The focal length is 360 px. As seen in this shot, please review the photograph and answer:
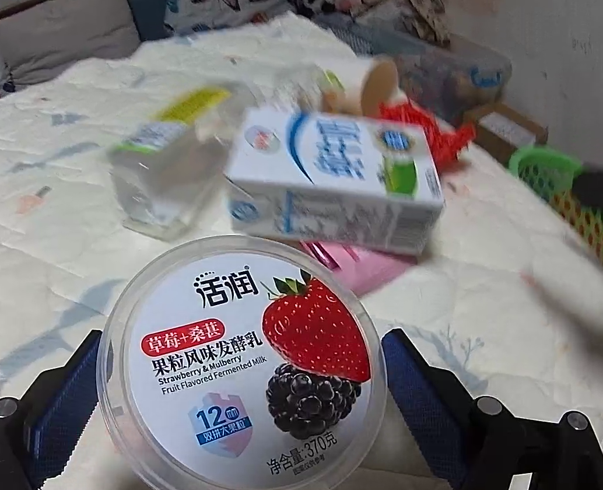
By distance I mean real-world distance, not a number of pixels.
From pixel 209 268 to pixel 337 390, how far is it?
5.4 cm

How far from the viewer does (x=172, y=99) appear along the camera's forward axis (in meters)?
0.355

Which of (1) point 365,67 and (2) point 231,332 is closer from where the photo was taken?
(2) point 231,332

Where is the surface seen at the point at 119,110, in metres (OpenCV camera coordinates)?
(-0.195, -0.149, 0.337)

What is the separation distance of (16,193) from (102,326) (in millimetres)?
177

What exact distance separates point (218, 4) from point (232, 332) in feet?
5.222

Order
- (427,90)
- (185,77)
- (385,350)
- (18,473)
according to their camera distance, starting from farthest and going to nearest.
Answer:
(427,90), (185,77), (385,350), (18,473)

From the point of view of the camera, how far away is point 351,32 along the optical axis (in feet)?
4.091

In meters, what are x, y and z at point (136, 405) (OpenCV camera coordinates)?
(-0.041, 0.042, 0.078)

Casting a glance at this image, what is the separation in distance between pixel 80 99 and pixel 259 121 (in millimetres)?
324

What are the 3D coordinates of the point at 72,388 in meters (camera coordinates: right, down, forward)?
(-0.057, 0.037, 0.072)

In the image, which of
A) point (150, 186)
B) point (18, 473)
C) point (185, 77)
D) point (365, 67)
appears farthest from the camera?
point (185, 77)

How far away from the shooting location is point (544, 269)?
0.715 ft

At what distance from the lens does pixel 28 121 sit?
1.071ft

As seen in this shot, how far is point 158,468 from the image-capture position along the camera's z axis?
2.89 inches

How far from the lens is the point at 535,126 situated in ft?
2.956

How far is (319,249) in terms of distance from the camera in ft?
0.628

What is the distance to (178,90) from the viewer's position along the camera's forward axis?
37.2 cm

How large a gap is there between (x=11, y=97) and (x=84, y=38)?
998 millimetres

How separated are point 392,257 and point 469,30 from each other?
121.9 centimetres

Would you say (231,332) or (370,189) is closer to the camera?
(231,332)

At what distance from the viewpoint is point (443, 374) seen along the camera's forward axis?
0.088m
